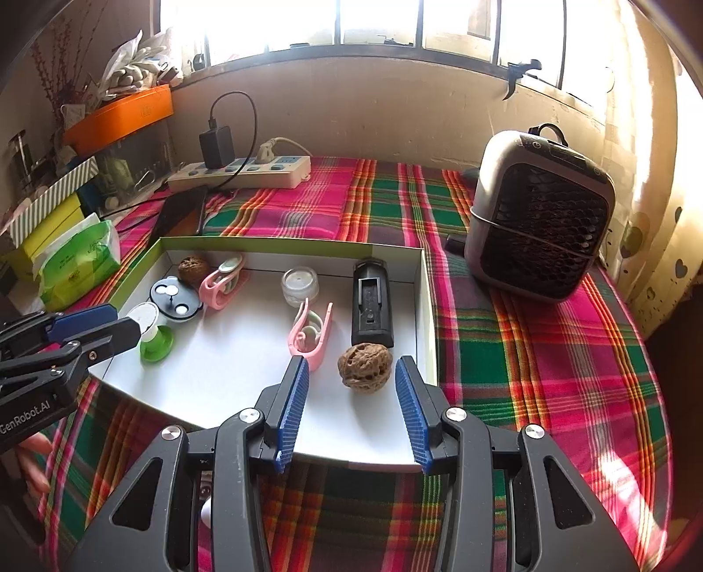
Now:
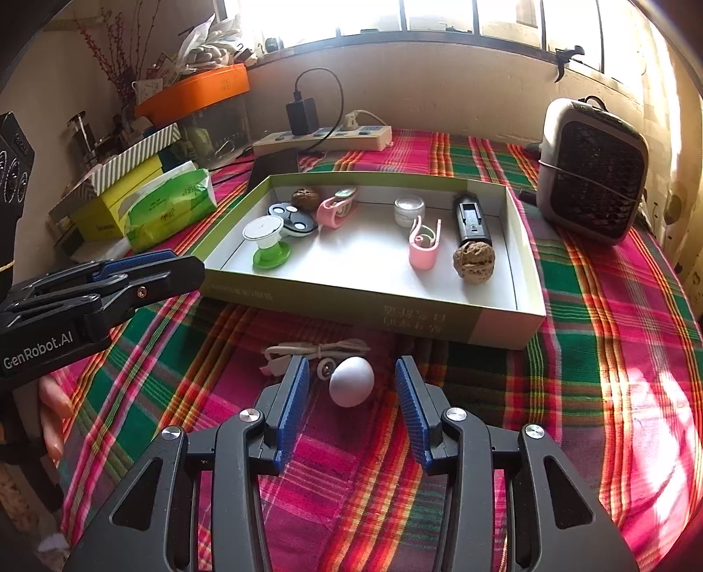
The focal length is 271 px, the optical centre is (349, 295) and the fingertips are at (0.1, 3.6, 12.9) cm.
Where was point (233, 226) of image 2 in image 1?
[122, 305]
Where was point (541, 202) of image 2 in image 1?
[470, 260]
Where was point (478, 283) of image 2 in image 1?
[369, 393]
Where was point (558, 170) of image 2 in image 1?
[493, 225]
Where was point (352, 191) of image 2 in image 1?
[238, 262]
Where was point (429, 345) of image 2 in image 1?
[306, 470]
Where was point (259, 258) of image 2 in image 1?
[145, 350]
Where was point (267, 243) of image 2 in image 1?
[146, 338]
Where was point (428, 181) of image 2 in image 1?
[326, 245]
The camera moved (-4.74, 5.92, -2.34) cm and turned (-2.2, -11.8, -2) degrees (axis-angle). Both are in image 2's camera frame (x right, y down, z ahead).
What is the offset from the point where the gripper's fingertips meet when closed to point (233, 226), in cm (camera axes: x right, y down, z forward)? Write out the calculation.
Same point in image 1: (122, 305)
Lens distortion: too large to triangulate
Estimated depth ≈ 22.6 cm
Right of the camera ≈ -10.7 cm
Down from the camera ≈ -6.3 cm
From the fingertips = (right, down, depth) - fingertips = (-10.7, -6.3, 22.6) - (0.1, 3.6, 12.9) = (-10.8, -9.9, 9.7) cm
Between the fingers? no
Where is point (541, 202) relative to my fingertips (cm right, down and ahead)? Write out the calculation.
Same point in image 1: (470, 260)
Lens distortion: too large to triangulate
Estimated depth ≈ 20.6 cm
Right of the camera ≈ 19.0 cm
Down from the camera ≈ -9.2 cm
From the fingertips = (right, down, depth) - fingertips = (19.0, -9.2, 20.6) - (0.1, 3.6, 12.9) = (18.9, -12.8, 7.7) cm
Between the fingers? no
